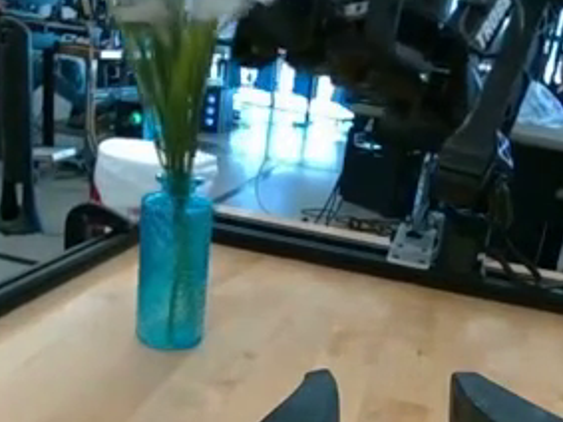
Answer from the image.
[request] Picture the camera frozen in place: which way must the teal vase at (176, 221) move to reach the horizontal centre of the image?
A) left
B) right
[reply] B
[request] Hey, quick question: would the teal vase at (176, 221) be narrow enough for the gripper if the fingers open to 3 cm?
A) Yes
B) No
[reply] B
